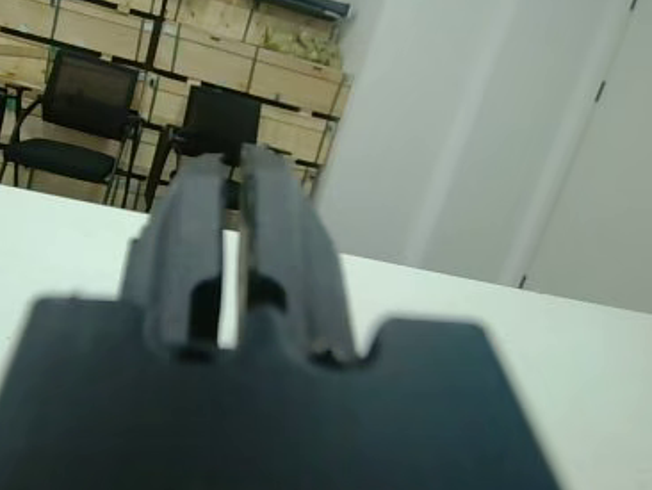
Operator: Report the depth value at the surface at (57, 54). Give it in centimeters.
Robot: About 237.8 cm from the camera.
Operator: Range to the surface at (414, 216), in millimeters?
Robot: It's roughly 2848 mm from the lens.
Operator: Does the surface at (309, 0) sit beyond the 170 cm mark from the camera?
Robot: Yep.
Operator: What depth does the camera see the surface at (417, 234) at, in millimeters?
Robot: 2836 mm, roughly.
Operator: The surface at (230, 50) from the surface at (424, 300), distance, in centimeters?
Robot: About 246.1 cm.
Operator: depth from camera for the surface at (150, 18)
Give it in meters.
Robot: It's roughly 2.672 m from the lens.
